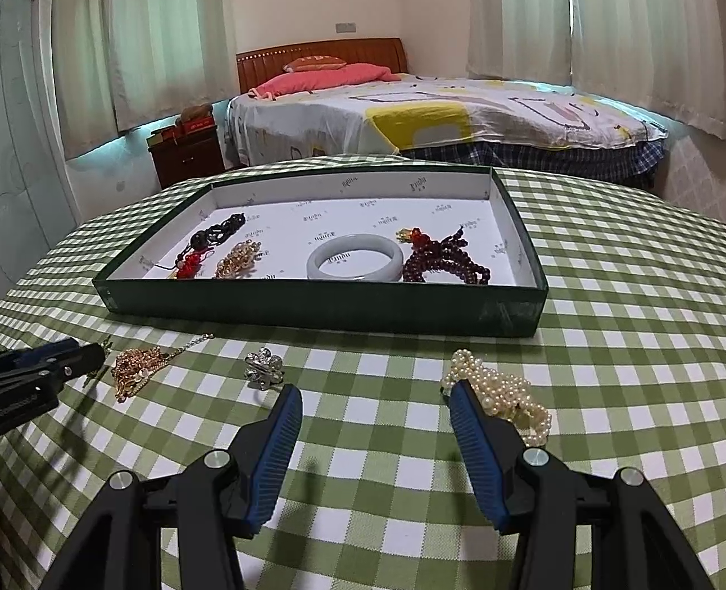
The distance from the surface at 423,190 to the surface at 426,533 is 313 mm.
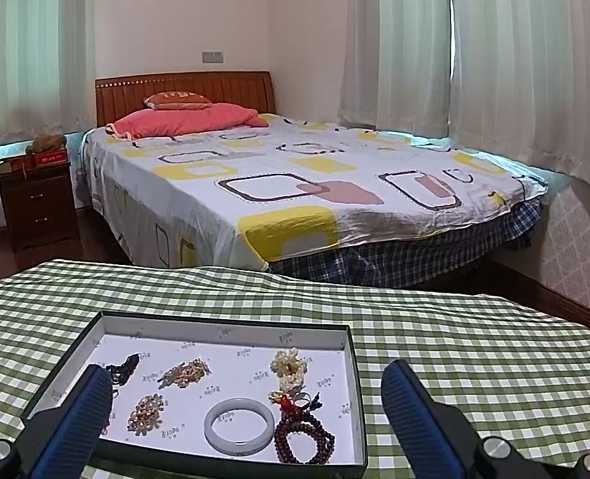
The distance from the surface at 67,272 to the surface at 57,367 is 382 mm.
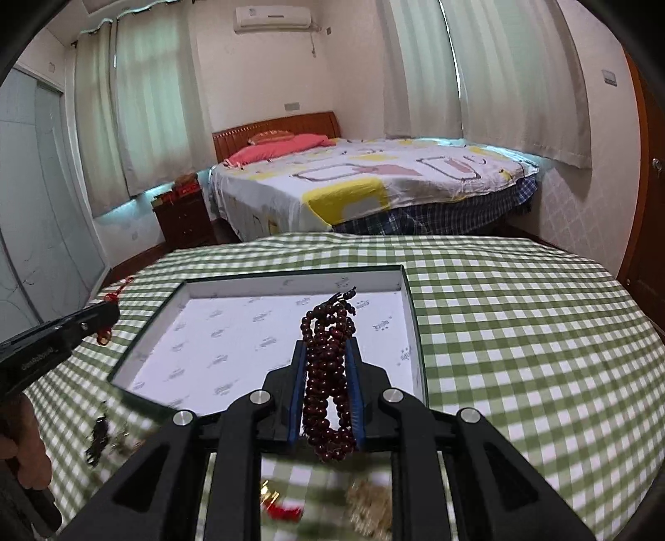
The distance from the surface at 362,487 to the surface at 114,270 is 2808 mm.
